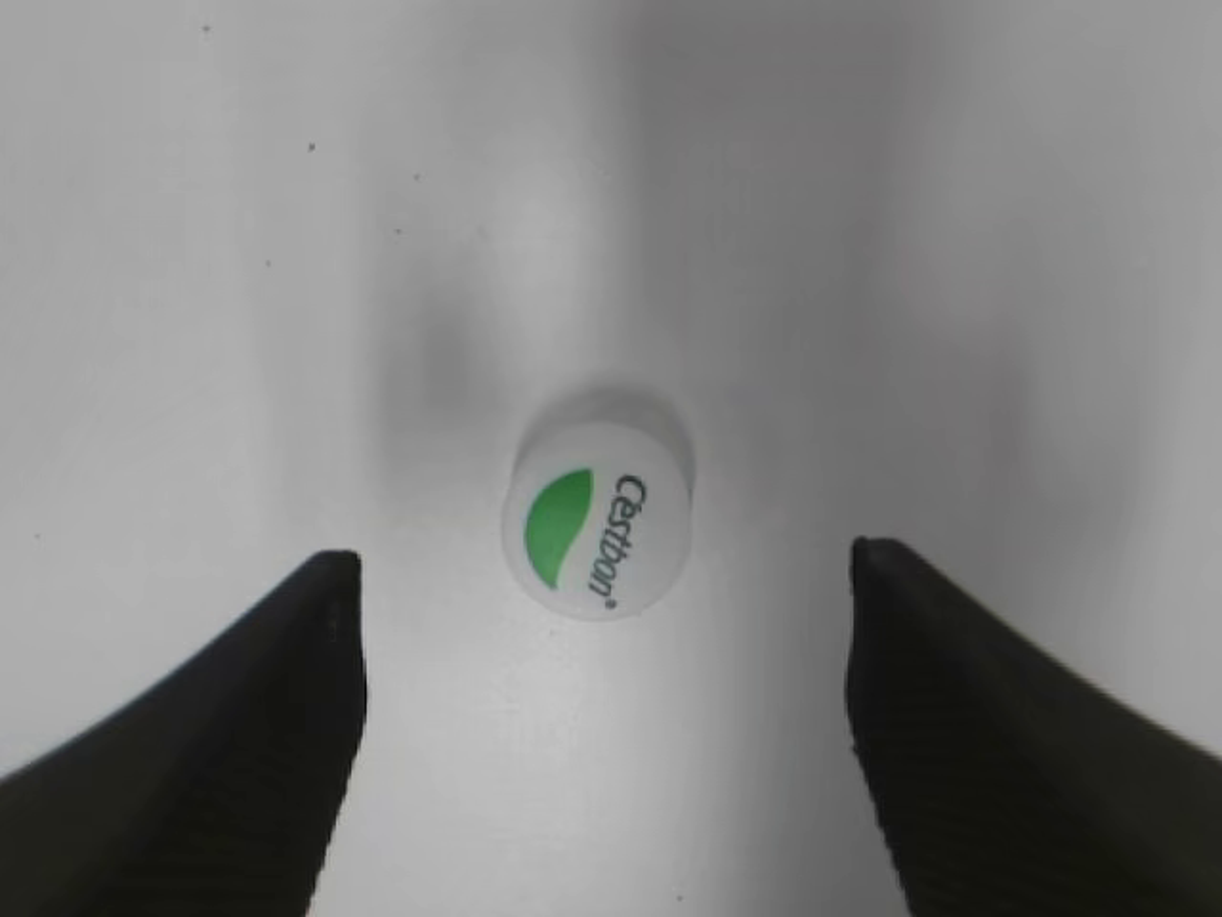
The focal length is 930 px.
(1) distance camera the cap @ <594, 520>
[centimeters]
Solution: 14.9 centimeters
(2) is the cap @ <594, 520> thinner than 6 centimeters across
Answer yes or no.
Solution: yes
